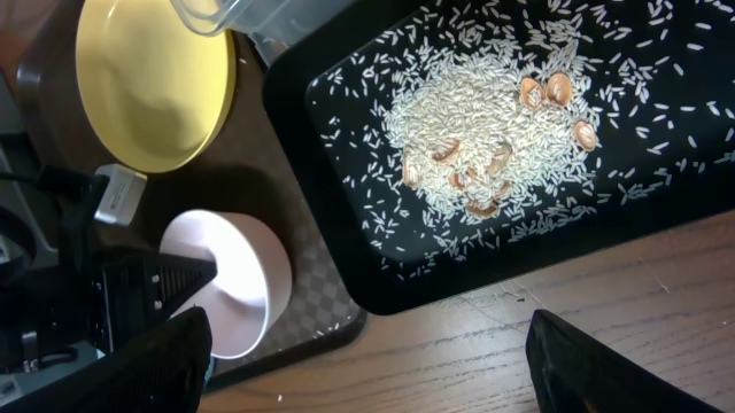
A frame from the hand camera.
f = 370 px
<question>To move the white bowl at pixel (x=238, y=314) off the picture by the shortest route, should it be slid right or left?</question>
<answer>left</answer>
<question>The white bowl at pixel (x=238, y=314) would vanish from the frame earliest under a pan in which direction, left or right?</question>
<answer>right</answer>
